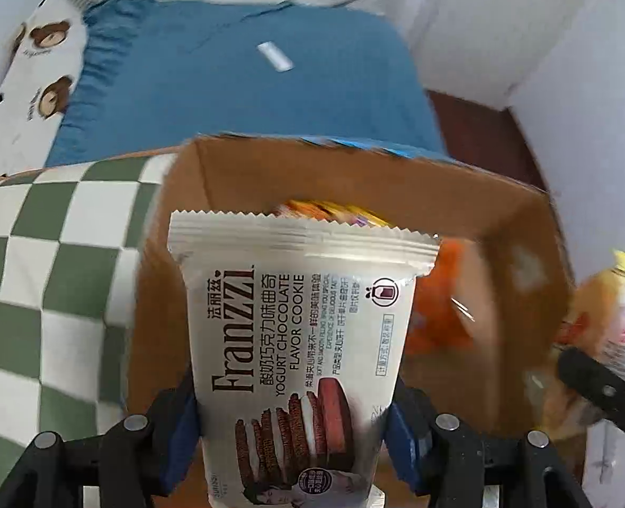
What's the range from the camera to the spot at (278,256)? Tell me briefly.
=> Its depth is about 81 mm.
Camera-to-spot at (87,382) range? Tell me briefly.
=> Its depth is about 228 mm.
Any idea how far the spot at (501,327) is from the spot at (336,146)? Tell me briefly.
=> Approximately 256 mm.
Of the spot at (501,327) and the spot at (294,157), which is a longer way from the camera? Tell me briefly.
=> It's the spot at (501,327).
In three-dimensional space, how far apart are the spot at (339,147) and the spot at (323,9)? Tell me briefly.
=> I get 1273 mm.
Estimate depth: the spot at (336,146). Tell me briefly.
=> It's about 238 mm away.
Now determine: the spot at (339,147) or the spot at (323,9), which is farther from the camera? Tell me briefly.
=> I'd go with the spot at (323,9).
